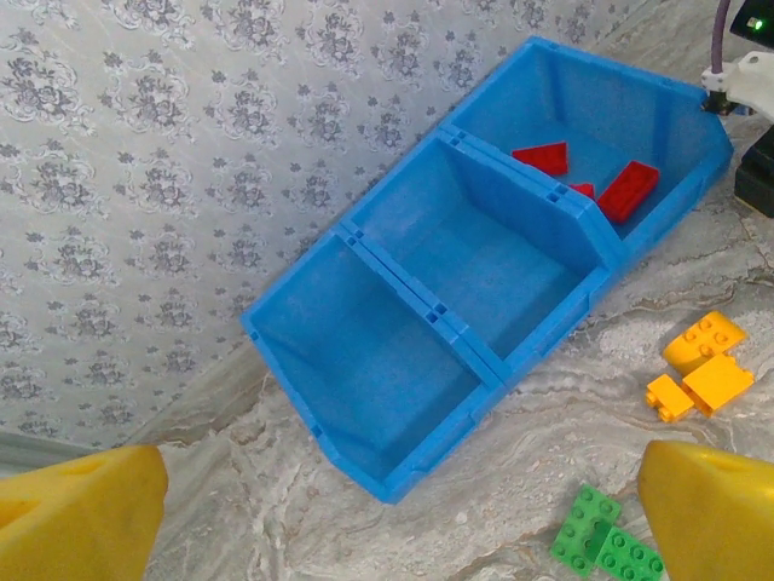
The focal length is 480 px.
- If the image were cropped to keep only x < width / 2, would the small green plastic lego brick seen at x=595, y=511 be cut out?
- Yes
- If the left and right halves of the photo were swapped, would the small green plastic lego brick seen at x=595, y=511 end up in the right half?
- No
